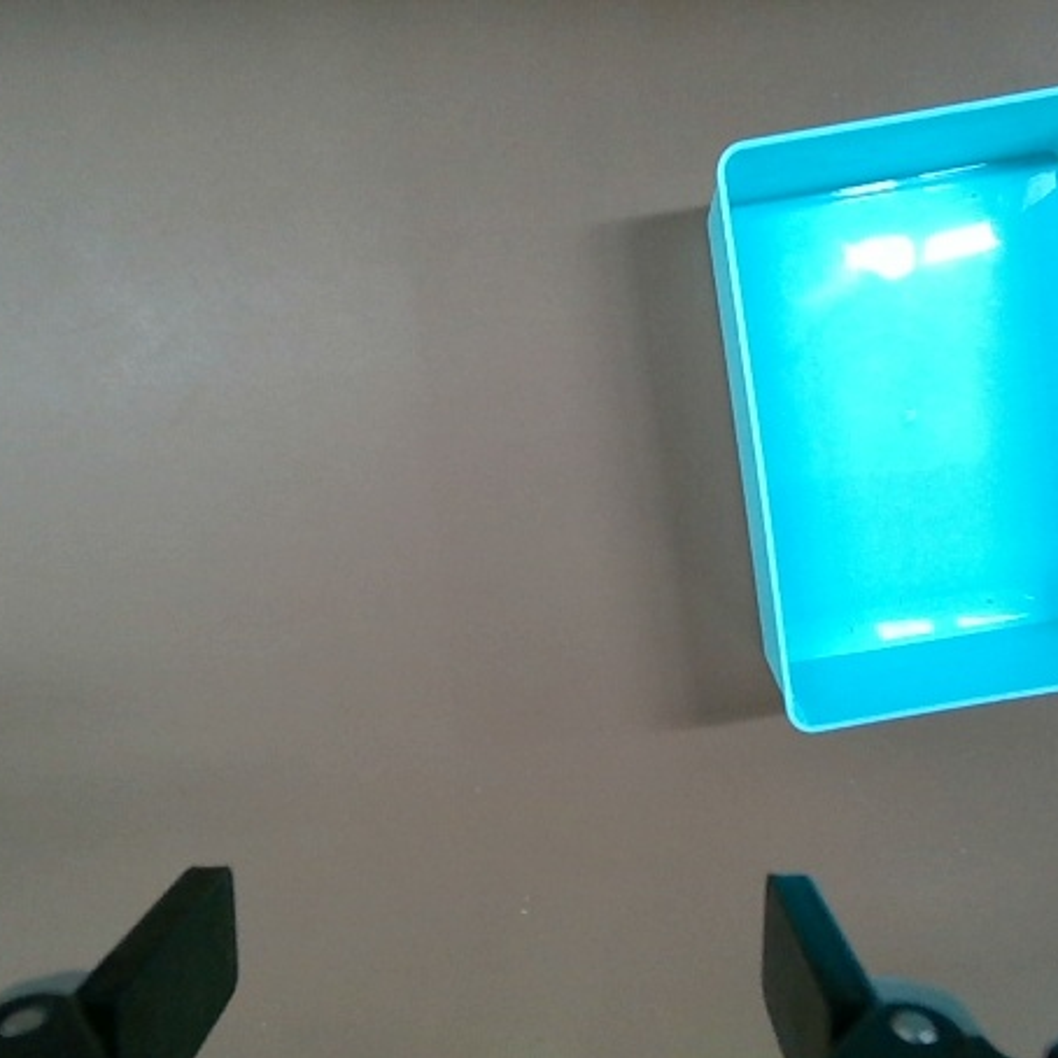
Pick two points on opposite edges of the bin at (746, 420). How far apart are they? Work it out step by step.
Real size ≈ 32.7 cm
Edges: (939, 108), (1018, 697)
Apparent size = √((1018 - 939)² + (697 - 108)²) = 594 px
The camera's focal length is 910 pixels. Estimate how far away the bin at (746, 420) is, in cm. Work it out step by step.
Distance from the camera = focal length · real size / apparent size = 910 · 32.7 / 594 = 50.1 cm
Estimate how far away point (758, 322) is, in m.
0.58
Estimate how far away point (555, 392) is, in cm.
58.6
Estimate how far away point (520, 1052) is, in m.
0.66
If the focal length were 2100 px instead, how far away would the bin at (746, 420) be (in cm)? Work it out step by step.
Distance from the camera = focal length · real size / apparent size = 2100 · 32.7 / 594 = 115.6 cm
